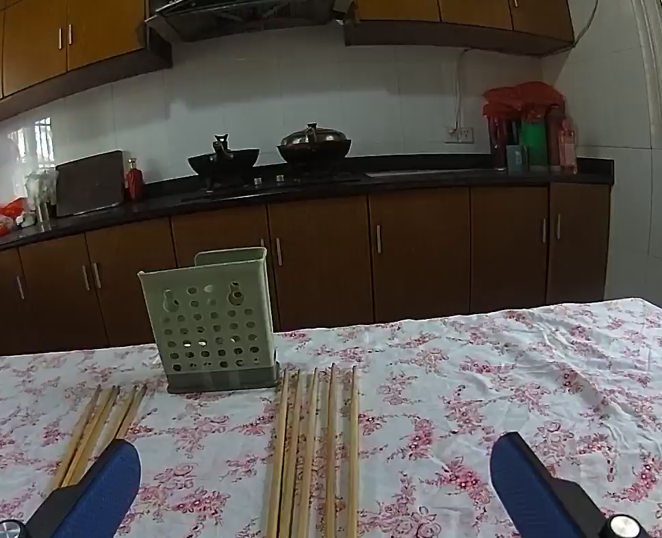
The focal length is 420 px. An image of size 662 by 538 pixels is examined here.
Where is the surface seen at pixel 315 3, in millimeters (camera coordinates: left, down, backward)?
(54, -1173, -1591)

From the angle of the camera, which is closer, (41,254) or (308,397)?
(308,397)

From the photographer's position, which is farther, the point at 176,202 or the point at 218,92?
the point at 218,92

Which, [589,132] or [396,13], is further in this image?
[589,132]

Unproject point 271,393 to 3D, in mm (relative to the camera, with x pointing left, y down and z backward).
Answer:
(62, 128, -423)

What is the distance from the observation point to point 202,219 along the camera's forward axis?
4.958ft

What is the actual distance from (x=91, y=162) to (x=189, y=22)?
2.841 feet

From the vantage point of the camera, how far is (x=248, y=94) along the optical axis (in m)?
1.932

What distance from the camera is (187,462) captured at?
1.027 feet

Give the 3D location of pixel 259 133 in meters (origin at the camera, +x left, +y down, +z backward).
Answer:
(0.340, -0.669, -1.978)

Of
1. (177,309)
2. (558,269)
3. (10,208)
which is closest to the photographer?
(177,309)

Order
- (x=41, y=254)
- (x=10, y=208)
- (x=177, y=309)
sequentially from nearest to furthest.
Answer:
1. (x=177, y=309)
2. (x=41, y=254)
3. (x=10, y=208)

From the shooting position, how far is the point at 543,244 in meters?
1.634

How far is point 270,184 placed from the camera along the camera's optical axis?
1.664 meters

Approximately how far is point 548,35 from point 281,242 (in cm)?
161.2

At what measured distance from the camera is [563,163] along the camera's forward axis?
5.474 ft

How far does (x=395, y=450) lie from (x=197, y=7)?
176.0cm

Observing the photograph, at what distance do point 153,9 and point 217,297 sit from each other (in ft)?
5.819

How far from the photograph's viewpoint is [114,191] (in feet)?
6.247

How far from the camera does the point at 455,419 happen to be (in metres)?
0.352

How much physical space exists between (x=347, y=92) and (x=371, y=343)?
68.40 inches

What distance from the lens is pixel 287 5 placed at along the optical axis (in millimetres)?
1571

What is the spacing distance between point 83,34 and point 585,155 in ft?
7.874
